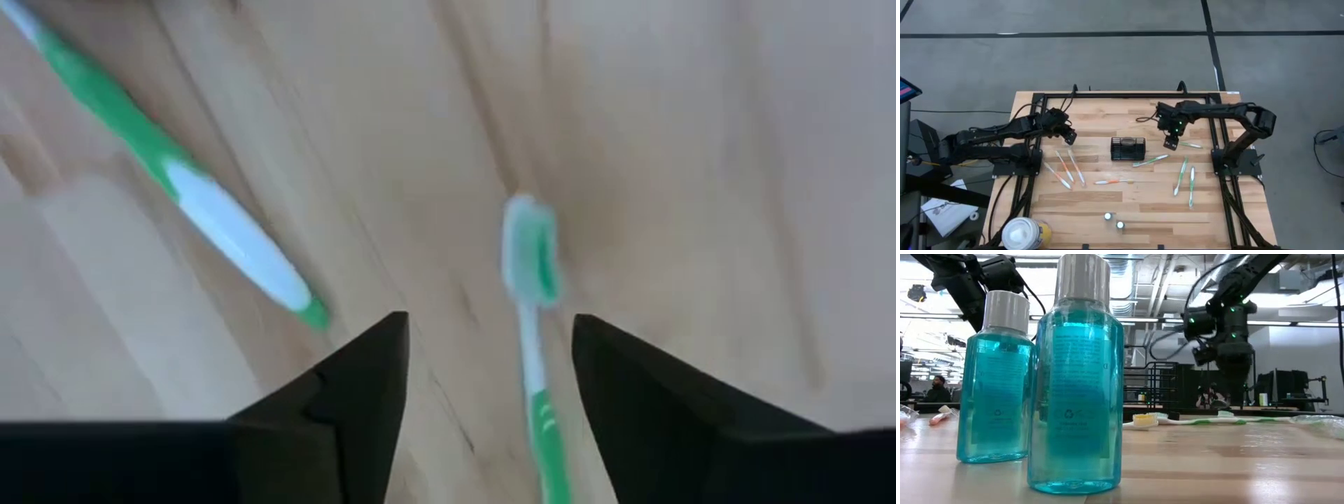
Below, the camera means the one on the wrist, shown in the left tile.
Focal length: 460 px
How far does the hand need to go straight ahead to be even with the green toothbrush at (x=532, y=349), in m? 0.037
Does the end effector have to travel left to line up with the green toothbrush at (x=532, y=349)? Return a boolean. false
